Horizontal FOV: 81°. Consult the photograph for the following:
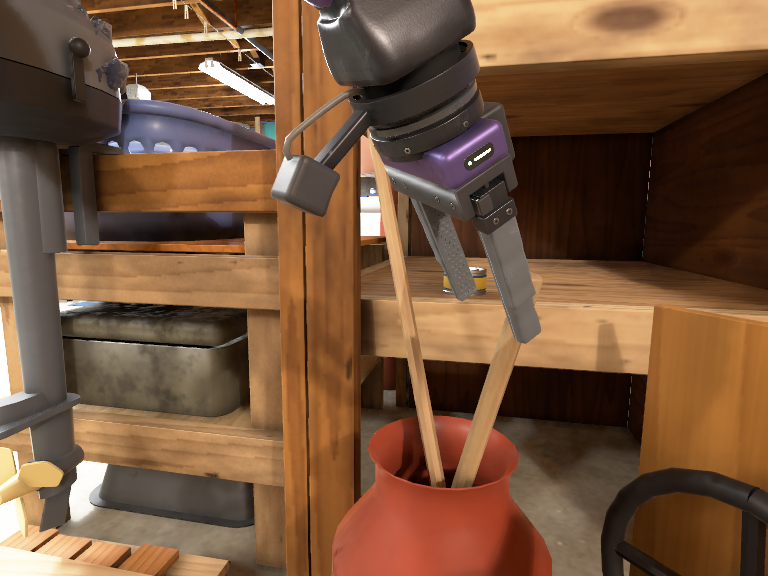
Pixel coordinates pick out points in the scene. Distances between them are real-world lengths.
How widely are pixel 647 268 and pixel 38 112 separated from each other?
132.1cm

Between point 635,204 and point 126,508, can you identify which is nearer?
point 126,508

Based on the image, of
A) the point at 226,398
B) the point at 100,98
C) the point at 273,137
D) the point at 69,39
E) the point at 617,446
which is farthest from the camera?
the point at 273,137

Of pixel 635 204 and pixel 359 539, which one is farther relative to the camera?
pixel 635 204

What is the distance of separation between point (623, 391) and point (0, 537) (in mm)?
1715

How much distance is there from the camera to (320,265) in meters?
0.64

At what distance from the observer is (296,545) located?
28.22 inches

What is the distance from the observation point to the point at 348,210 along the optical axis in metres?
0.62

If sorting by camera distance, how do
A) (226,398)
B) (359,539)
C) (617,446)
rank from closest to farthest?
1. (359,539)
2. (226,398)
3. (617,446)

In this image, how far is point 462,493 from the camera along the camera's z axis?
1.333 feet

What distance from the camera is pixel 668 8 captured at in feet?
1.81

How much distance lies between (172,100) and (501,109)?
6.37m

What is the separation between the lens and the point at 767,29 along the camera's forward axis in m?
0.53

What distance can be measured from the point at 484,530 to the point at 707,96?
1052mm

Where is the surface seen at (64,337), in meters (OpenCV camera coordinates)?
(-0.746, 0.116, 1.055)

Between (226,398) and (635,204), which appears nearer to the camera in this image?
(226,398)

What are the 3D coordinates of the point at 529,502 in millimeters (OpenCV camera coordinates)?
(356, 524, 1104)

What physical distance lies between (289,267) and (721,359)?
0.53 metres

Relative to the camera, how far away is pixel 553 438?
1.44 meters

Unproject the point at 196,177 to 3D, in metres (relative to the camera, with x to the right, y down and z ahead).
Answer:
(-0.317, -0.187, 0.763)

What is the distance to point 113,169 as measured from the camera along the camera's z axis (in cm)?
79.4

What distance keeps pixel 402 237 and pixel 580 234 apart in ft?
1.92

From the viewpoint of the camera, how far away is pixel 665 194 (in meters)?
1.27
